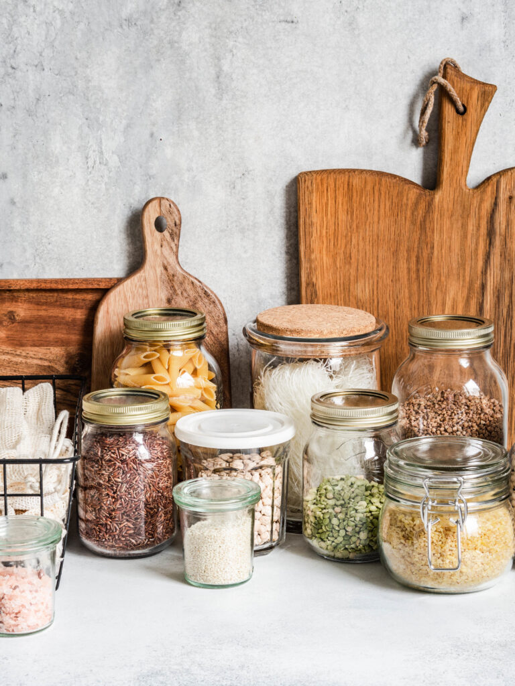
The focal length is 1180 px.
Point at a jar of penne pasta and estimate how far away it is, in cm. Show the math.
Pixel: (169, 360)
Edge pixels: (129, 314), (212, 408)
Apparent span = √((212 − 129)² + (408 − 314)²) = 125 px
Physical span ≈ 10.8 cm
Depth = focal length × physical span / apparent span = 1180 × 10.8 / 125 = 102.0 cm
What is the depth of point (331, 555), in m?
0.93
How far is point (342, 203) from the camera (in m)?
1.06
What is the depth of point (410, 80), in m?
1.05
